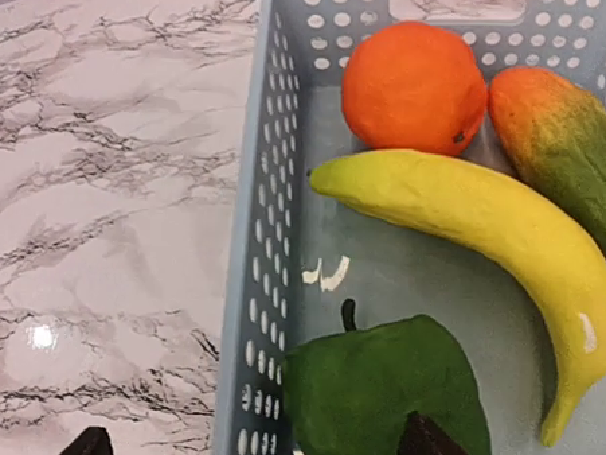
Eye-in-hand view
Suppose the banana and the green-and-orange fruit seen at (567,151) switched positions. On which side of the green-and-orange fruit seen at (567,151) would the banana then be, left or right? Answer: right
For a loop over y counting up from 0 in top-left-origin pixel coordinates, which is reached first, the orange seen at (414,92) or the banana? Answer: the orange
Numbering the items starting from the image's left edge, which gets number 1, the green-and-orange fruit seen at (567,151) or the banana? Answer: the banana
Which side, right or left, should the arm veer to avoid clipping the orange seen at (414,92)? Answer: left
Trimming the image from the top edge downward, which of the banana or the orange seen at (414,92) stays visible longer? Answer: the banana
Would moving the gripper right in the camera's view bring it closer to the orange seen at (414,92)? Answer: yes
